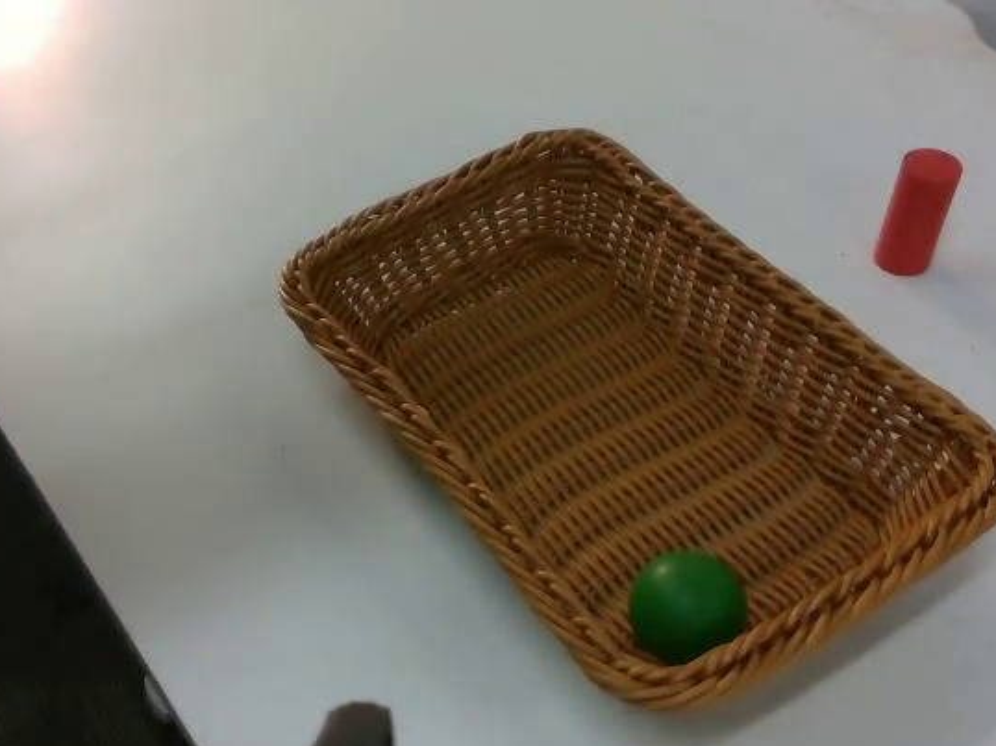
- If you cut the photo vertically between the red cylinder @ [928, 176] and the green ball, would the green ball be on the right-hand piece?
- no
- If you faced the camera, which of your ears, right or left, would be farther from the green ball?
- right
